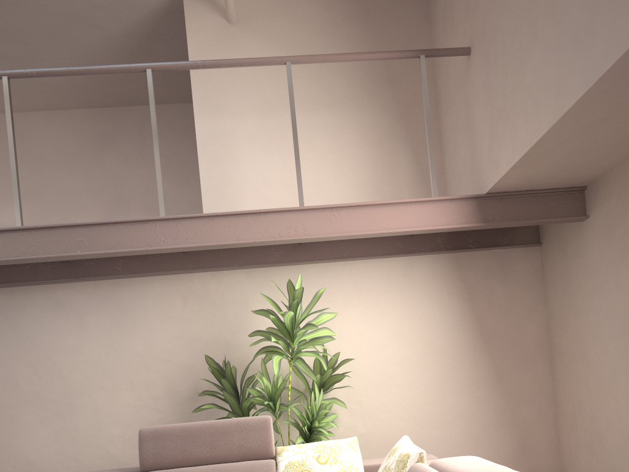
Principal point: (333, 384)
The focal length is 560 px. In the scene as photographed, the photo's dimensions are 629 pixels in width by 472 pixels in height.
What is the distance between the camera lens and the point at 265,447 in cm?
328

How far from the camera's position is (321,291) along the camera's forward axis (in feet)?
11.9

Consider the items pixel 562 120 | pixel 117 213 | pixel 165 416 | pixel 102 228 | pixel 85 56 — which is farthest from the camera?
pixel 117 213

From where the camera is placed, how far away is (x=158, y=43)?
4948 millimetres

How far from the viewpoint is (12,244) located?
3416 mm

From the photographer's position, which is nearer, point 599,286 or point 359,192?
point 599,286

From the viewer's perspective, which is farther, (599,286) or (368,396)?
(368,396)

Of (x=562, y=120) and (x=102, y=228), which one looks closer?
(x=562, y=120)

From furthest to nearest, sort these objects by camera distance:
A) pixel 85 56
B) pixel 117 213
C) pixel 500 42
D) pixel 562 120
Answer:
1. pixel 117 213
2. pixel 85 56
3. pixel 500 42
4. pixel 562 120

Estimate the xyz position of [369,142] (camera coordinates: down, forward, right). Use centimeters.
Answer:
(-191, 440, 29)

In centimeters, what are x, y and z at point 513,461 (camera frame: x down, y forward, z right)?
(60, 436, 141)

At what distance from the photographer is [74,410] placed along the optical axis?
4124 mm

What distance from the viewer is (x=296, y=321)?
3.64 metres

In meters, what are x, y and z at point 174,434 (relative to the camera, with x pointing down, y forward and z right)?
(0.29, 3.28, -0.94)

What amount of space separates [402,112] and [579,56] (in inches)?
87.1

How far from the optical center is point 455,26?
152 inches

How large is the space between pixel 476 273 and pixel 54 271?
125 inches

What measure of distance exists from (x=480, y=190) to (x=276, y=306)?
5.11 feet

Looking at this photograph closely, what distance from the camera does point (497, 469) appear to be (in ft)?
7.16

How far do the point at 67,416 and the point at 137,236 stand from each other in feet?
5.01

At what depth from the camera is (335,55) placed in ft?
11.7

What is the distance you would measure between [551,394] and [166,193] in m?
4.40

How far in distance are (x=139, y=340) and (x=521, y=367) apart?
294cm
